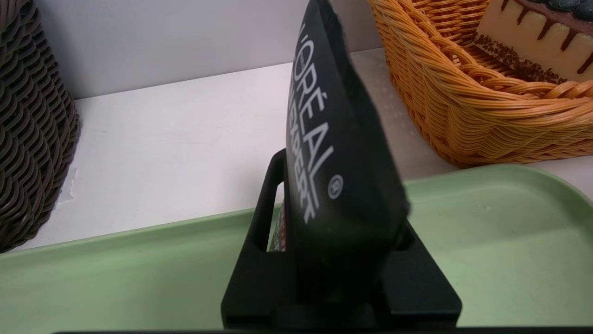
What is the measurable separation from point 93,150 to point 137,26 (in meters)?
0.107

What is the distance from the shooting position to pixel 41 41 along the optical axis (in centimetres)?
19.9

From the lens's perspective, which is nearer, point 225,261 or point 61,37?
point 225,261

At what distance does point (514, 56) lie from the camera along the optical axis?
0.224 m

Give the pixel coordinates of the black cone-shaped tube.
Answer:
(340, 153)

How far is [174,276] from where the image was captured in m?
0.166

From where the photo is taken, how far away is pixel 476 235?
16.4 cm

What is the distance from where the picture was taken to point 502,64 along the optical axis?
24.1 centimetres

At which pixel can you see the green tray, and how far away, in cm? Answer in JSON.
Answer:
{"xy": [509, 241], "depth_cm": 16.0}

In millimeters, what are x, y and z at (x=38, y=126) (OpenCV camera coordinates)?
(-163, -24, 189)

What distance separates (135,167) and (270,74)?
0.461 ft

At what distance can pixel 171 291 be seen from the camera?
0.161m

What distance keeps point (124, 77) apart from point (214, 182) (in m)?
0.151

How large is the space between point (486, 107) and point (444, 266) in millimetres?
87

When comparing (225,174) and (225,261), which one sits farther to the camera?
(225,174)

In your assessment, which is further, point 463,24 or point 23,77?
point 463,24

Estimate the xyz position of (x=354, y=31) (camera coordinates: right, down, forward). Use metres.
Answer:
(0.057, -0.123, 0.276)

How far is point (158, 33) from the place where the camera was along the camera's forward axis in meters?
0.250

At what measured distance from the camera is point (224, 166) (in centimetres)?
21.4
